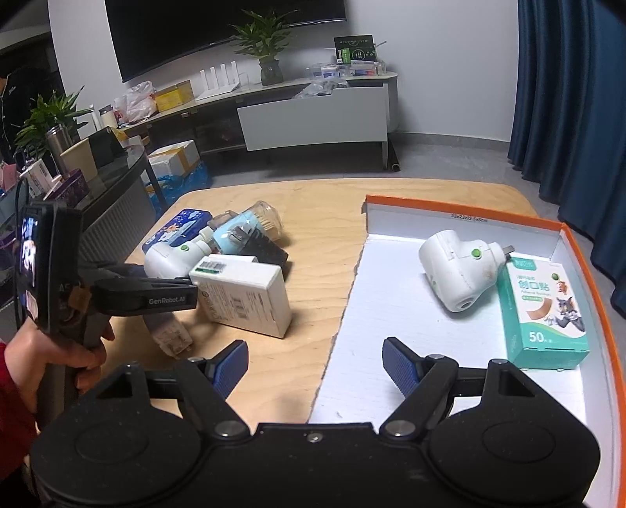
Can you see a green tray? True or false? False.
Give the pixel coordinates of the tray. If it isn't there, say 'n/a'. [436, 337]
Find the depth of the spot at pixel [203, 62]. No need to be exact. 122 cm.
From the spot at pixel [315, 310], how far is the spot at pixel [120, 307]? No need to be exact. 16 cm.
